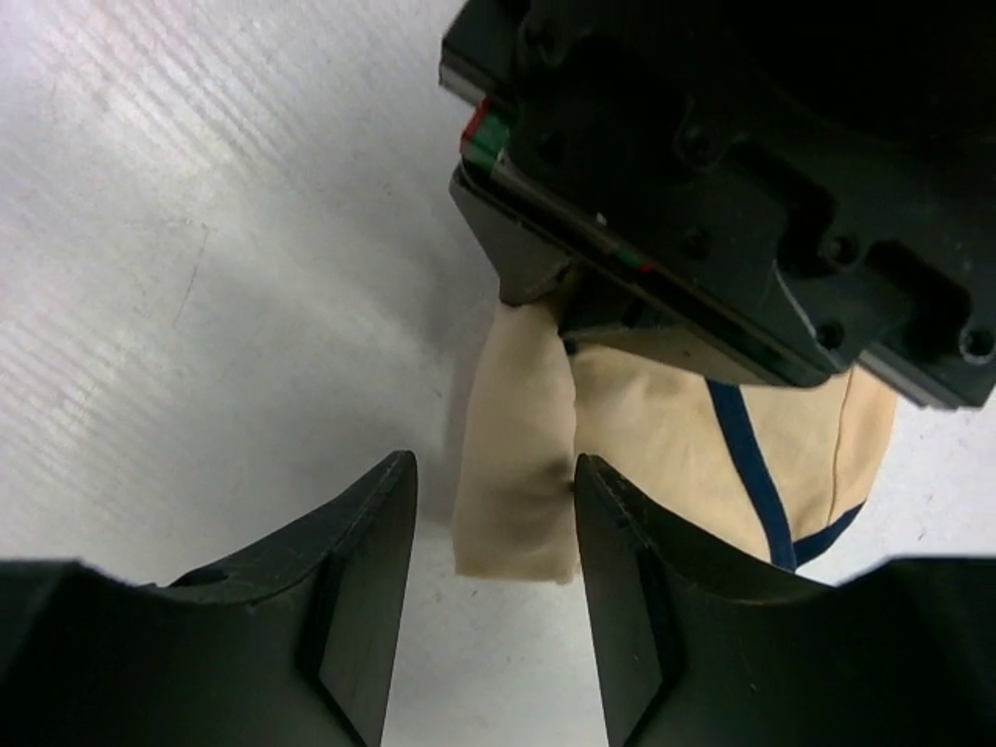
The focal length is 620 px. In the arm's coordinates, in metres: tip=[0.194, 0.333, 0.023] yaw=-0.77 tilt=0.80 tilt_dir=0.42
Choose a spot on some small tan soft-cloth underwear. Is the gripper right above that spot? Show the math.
Small tan soft-cloth underwear: pixel (545, 408)
Where the gripper would land: (482, 448)
Gap right in the picture ≈ 0.014 m
Gap up in the picture ≈ 0.010 m
Picture right, in the arm's axes = (cos(yaw), sin(yaw)) = (cos(-0.77), sin(-0.77)) = (0.718, -0.696)
Picture up, in the arm's axes = (-sin(yaw), cos(yaw)) = (0.696, 0.718)
Move = gap right * picture right + gap up * picture up = 0.014 * (0.718, -0.696) + 0.010 * (0.696, 0.718) = (0.017, -0.003) m
Target = tip + move = (0.194, 0.333) + (0.017, -0.003) = (0.211, 0.330) m
Length of the move = sqrt(0.017^2 + (-0.003)^2) = 0.017 m
Lined up (within 0.02 m)? 0.017 < 0.02, so yes
